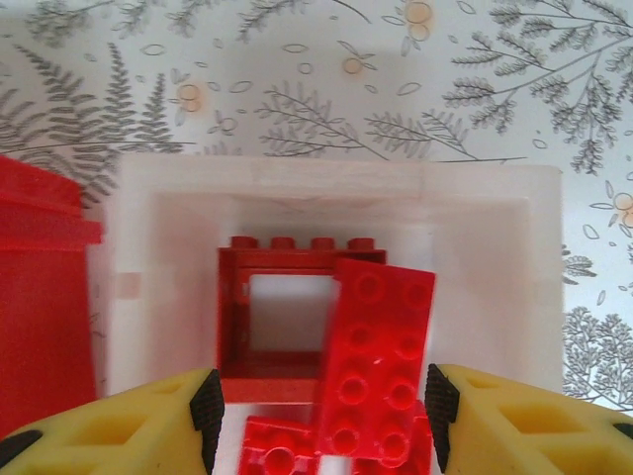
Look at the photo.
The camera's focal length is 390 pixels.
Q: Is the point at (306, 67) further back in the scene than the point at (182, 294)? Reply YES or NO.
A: YES.
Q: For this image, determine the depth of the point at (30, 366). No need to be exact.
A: 12 cm.
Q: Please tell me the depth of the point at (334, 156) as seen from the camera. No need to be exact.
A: 18 cm.
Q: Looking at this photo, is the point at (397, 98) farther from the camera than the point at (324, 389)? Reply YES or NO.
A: YES.
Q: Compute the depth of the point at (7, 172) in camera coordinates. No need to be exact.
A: 12 cm.
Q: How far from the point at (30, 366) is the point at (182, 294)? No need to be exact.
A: 5 cm.
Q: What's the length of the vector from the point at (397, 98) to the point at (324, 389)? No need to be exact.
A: 14 cm.
